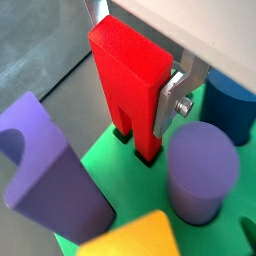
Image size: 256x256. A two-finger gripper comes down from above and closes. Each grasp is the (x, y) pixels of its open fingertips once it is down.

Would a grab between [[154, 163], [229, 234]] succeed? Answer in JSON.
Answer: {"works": true}

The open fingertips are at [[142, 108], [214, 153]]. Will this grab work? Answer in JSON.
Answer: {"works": false, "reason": "finger_hits_object"}

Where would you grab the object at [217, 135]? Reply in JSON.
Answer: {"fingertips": [[157, 160], [241, 201]]}

